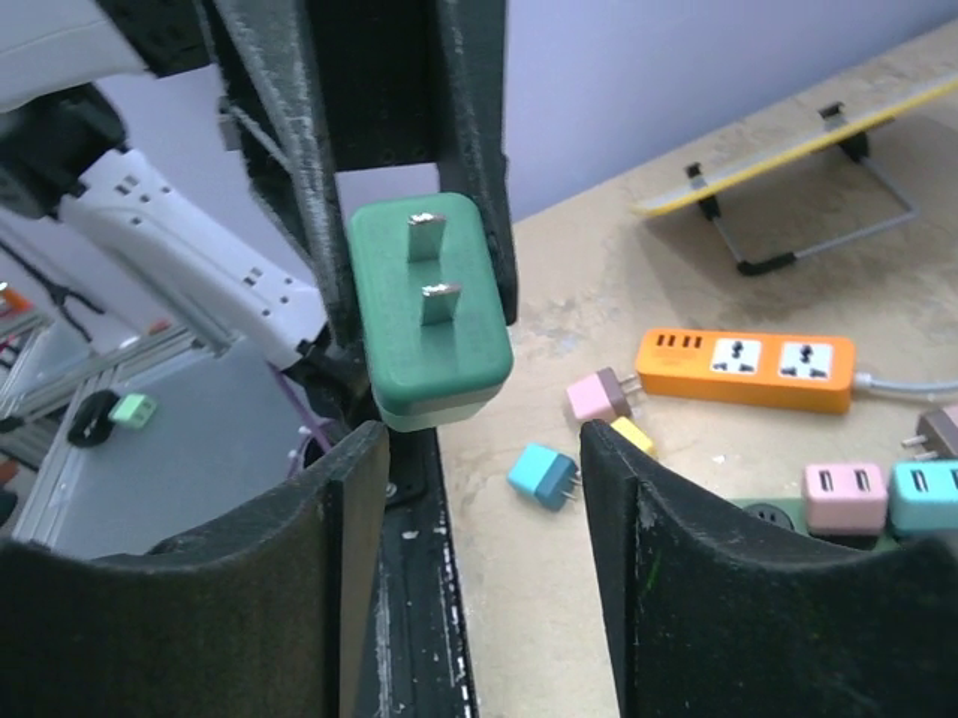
Q: Distance from camera: which is greater, the orange power strip seen at <759, 370> or the seated green adapter seen at <430, 305>? Answer in JSON.
A: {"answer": "orange power strip"}
Q: What's the physical length of the orange power strip seen at <759, 370>? Report lengths in cm. Roughly is fine. Answer in JSON.
A: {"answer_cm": 16}
Q: How wide is the plug seen at <544, 474>, for grasping purposes? Report lengths in cm. Roughly is fine. Answer in JSON.
A: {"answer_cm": 5}
Q: need width of the orange power strip seen at <759, 370>
Report lengths in cm. Roughly is fine. Answer in JSON.
A: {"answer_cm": 6}
Q: Need the seated green adapter seen at <430, 305>'s length. Report lengths in cm. Roughly is fine. Answer in JSON.
A: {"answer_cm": 5}
Q: Would a 5.5 cm slot accommodate the seated green adapter seen at <430, 305> widthwise? Answer in JSON.
A: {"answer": true}
